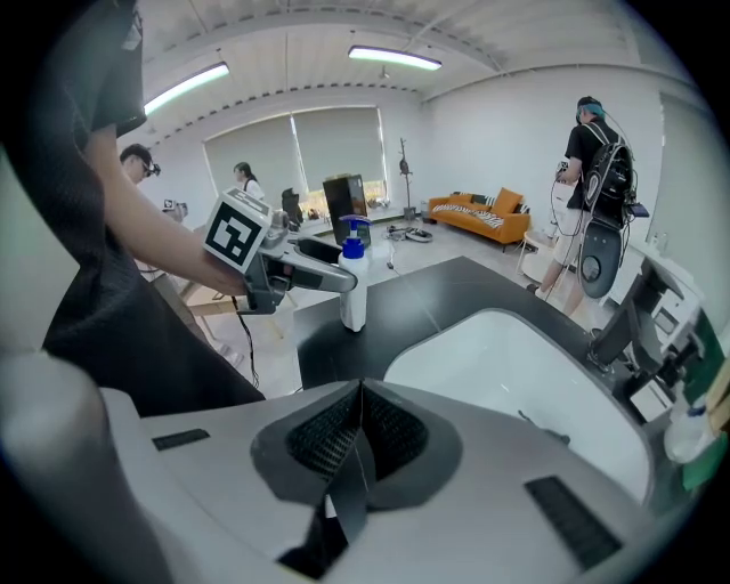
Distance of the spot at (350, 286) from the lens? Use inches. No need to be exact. Approximately 9 inches
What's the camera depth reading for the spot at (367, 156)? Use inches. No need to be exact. Approximately 117 inches
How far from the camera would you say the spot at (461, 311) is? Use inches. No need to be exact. Approximately 11 inches
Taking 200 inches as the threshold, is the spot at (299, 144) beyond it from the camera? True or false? False
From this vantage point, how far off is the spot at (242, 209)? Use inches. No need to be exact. Approximately 6 inches
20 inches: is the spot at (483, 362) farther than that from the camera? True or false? False
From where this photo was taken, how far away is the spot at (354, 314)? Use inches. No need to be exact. Approximately 10 inches
